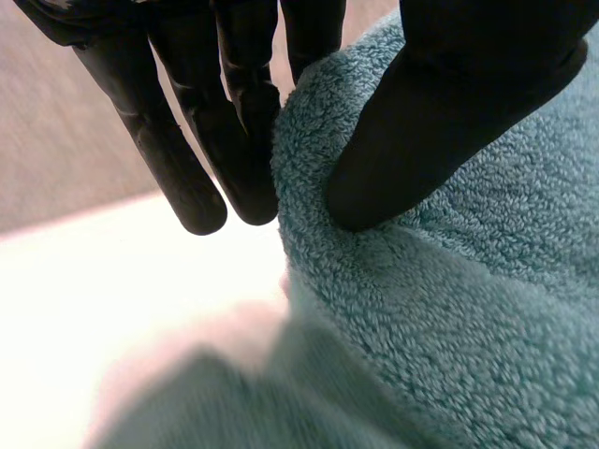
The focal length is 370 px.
Seen from the camera, the spot at (32,163) lies at a depth of 49.9 centimetres.
The distance from the camera to the spot at (116,180) is 56.2 centimetres.
Along the camera's viewing axis, the spot at (116,114) is 54.0 centimetres out.
The spot at (142,223) sits 49.3 centimetres from the camera.
The spot at (50,183) sits 51.6 centimetres from the camera.
The spot at (10,191) appears at a camera distance of 49.4 centimetres.
By my estimate, the spot at (21,167) is 49.5 centimetres from the camera.
